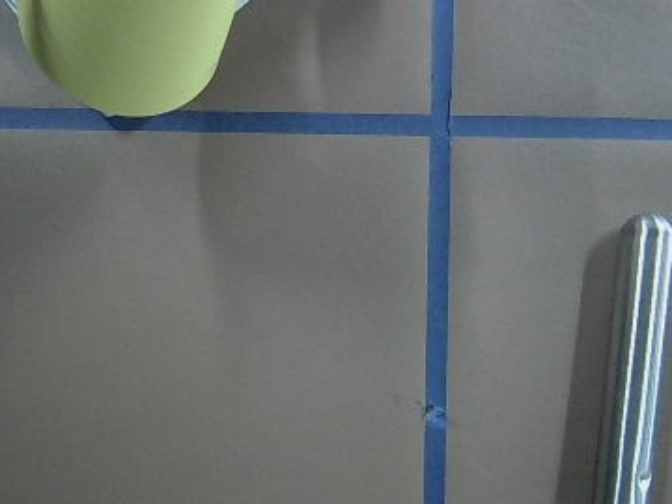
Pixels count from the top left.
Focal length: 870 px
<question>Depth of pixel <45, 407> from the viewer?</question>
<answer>About 39 cm from the camera.</answer>
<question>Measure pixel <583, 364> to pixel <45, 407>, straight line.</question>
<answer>About 25 cm.</answer>
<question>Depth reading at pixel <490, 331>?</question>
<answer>Depth: 40 cm.</answer>
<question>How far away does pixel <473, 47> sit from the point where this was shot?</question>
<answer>It's 41 cm away.</answer>
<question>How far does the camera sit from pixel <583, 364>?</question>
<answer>Approximately 41 cm.</answer>
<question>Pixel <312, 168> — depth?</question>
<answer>The camera is 40 cm from pixel <312, 168>.</answer>
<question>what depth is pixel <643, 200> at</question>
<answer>It's 41 cm away.</answer>
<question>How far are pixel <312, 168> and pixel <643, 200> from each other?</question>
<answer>I'd say 15 cm.</answer>
